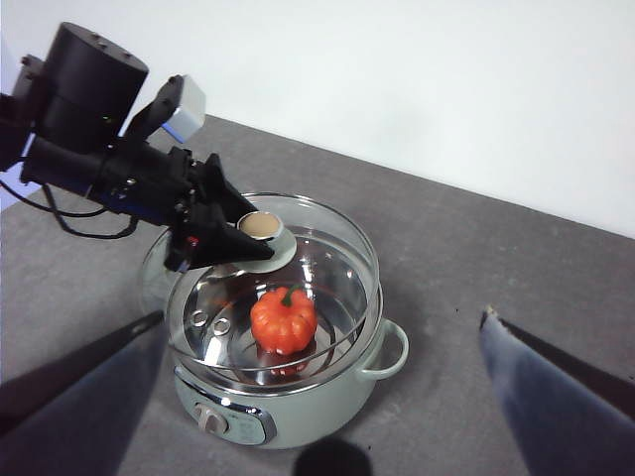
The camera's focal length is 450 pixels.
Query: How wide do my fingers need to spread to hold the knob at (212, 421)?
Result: 2.5 cm.
